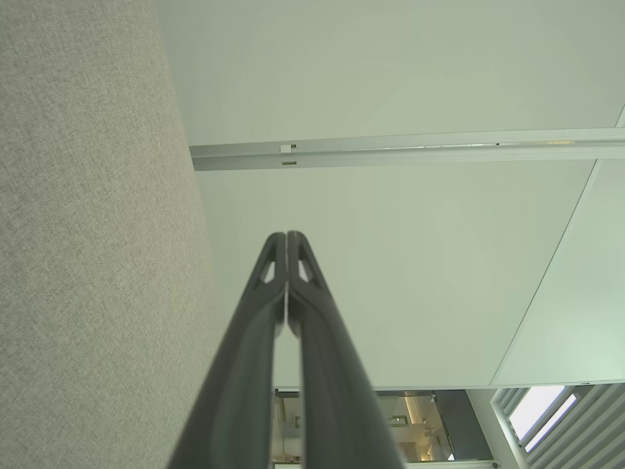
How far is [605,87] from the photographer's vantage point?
70.3 cm

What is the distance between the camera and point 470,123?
728 millimetres

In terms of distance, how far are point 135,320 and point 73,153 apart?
0.466 feet

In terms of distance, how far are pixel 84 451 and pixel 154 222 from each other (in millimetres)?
183

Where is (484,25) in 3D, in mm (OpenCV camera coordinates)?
(332, -406, 622)

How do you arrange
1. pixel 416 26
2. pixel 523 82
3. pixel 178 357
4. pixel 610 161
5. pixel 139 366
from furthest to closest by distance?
pixel 610 161 → pixel 523 82 → pixel 416 26 → pixel 178 357 → pixel 139 366

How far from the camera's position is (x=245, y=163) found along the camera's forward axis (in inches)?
29.70

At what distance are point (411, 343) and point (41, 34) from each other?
1.224m

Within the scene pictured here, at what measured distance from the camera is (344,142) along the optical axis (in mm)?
737

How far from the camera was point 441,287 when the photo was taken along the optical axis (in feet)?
3.325

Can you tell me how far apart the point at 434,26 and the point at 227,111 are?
0.447 metres

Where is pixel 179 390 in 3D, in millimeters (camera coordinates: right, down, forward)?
(-145, 171, 334)

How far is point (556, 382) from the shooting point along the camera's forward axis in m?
1.280

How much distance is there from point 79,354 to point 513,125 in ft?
2.857

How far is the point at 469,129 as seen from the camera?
0.735 m

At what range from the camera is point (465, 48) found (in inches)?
25.28

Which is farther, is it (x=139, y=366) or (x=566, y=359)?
(x=566, y=359)

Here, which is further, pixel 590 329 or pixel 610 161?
pixel 590 329

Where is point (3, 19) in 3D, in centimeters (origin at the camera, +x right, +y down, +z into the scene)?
(-15.2, -10.7, 13.0)

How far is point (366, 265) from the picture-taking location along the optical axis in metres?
0.956

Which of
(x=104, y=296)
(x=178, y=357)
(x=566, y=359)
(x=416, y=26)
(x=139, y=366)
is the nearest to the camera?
(x=104, y=296)

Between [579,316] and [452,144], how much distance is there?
78.4 cm

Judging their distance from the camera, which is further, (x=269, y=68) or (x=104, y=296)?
(x=269, y=68)
